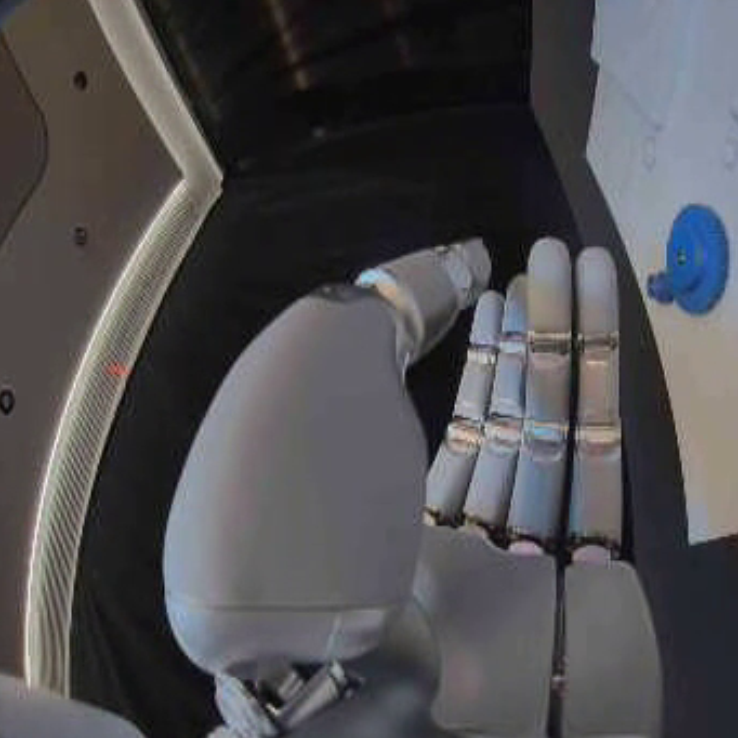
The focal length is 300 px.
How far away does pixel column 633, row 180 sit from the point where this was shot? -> 205 mm.
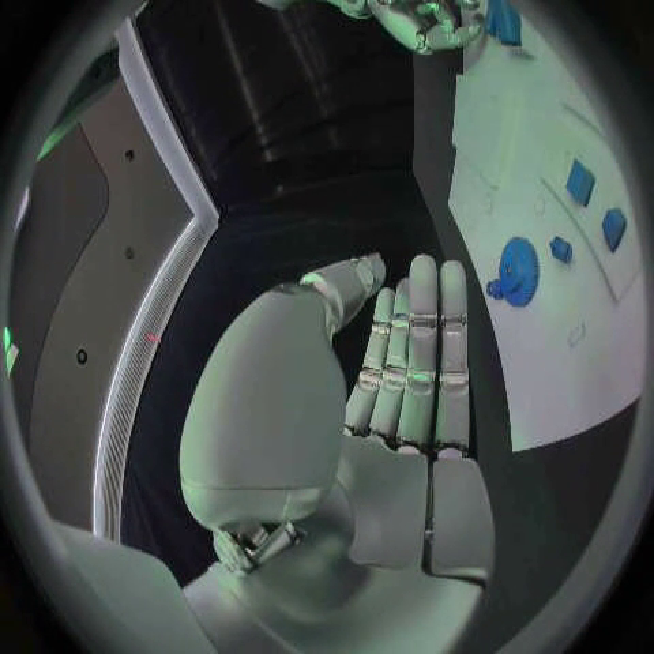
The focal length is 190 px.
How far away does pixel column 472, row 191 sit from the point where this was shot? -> 240 mm.
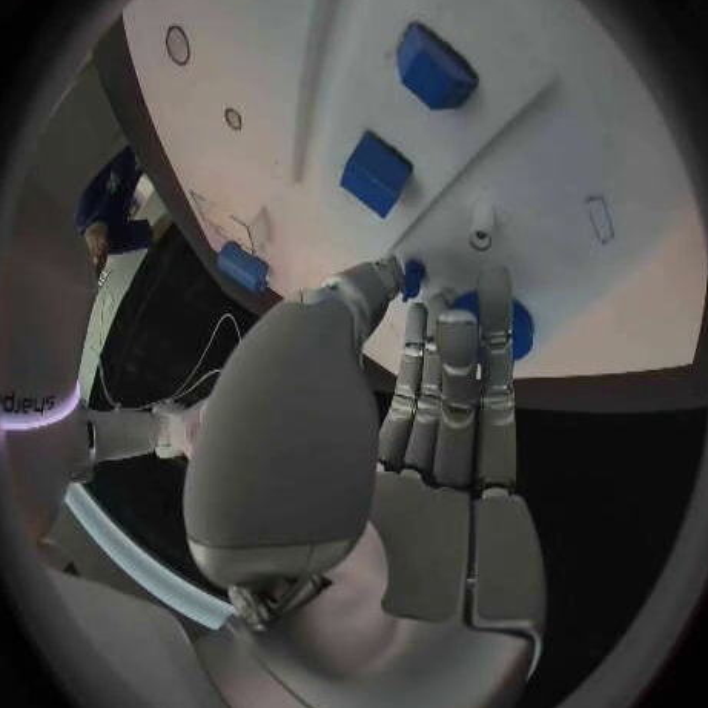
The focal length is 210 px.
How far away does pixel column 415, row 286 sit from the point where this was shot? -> 120 mm.
